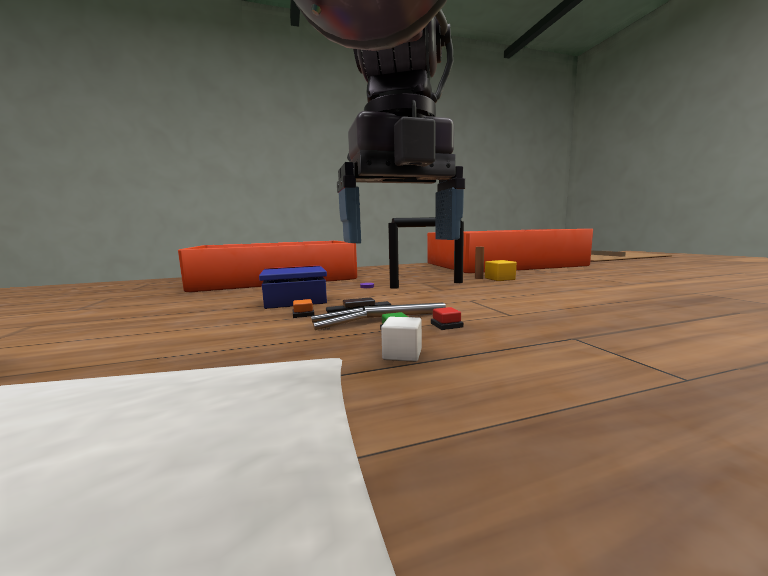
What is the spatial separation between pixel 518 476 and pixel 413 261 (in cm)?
574.0

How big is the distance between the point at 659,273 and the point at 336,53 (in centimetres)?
563.4

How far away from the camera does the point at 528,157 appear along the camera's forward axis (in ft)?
20.408

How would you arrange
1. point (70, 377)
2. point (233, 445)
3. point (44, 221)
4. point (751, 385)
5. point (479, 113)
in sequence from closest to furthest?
point (233, 445)
point (751, 385)
point (70, 377)
point (44, 221)
point (479, 113)

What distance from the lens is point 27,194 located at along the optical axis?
162.50 inches

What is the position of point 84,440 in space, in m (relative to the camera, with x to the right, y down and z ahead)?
(-0.175, 0.089, 0.184)

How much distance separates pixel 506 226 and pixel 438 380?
21.770 ft

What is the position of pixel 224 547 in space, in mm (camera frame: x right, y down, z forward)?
(-64, 104, 126)

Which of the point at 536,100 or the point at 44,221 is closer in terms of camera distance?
the point at 44,221

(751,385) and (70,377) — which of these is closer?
(751,385)

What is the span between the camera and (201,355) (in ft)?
1.234

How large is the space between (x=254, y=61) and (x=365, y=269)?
5.082m

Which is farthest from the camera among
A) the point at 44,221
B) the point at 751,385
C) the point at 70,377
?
the point at 44,221

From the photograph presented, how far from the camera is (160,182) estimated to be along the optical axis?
4528 mm

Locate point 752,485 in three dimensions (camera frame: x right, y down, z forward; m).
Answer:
(0.199, 0.107, 0.170)

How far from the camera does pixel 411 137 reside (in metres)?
0.265

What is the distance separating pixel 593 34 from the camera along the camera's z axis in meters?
5.477

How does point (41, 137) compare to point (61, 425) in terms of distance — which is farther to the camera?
point (41, 137)

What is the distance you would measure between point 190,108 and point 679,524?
5.872 metres

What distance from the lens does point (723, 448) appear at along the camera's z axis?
198 millimetres

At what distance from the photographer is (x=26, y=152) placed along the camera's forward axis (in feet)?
13.313

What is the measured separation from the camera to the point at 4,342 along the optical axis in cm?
44.5

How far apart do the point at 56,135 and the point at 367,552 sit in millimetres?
6222
